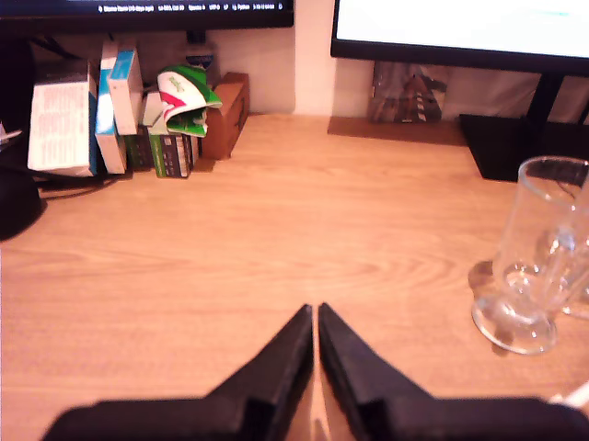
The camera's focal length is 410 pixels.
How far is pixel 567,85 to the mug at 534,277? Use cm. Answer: 45.4 centimetres
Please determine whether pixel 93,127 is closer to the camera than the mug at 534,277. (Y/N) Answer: N
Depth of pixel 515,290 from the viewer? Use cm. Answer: 25.8 centimetres
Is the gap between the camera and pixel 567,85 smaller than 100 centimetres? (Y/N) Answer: Y
